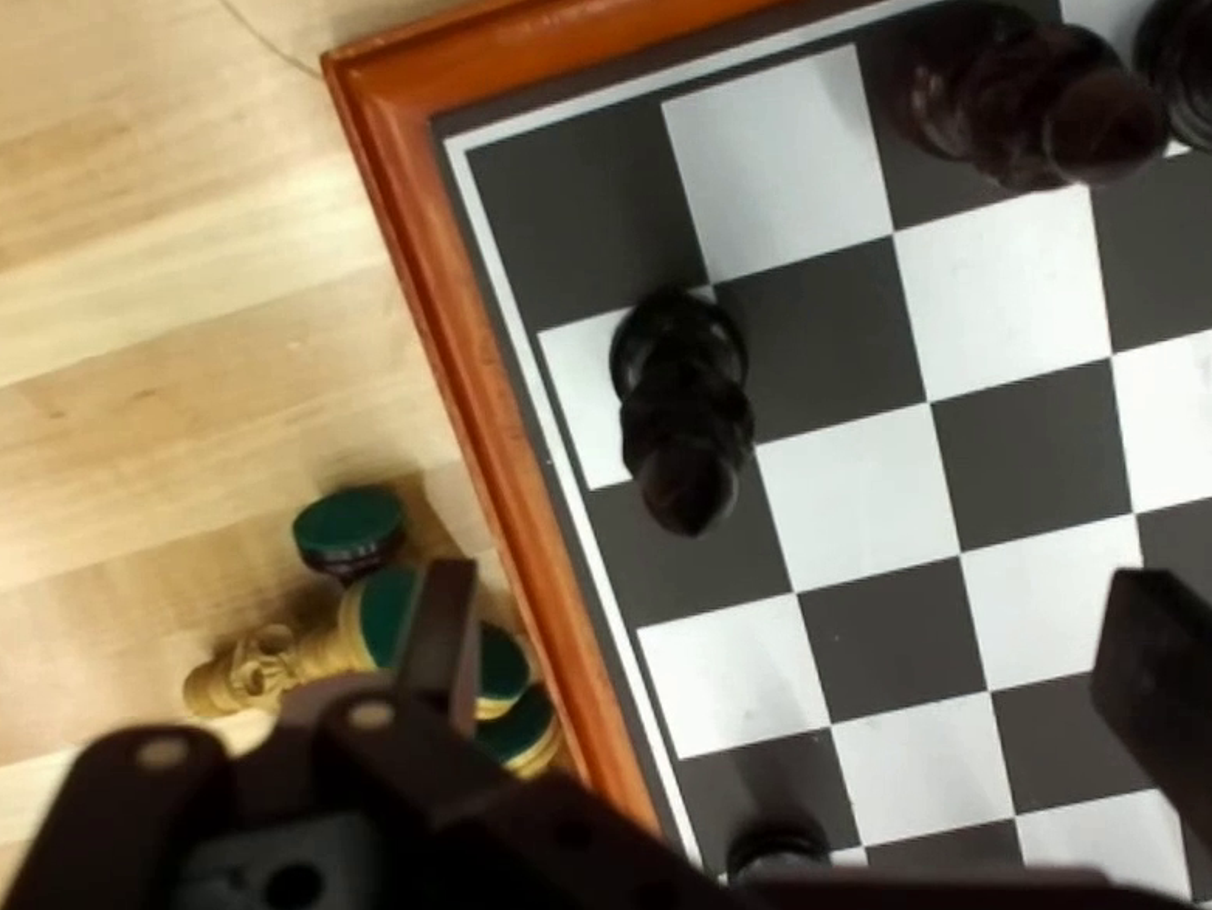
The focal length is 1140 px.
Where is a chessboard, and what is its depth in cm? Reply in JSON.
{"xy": [1050, 358], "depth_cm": 24.8}
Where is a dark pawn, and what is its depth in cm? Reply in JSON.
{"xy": [684, 447], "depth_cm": 18.4}
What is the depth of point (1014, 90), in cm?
17.4
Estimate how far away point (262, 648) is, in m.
0.288
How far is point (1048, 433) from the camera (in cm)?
25.5
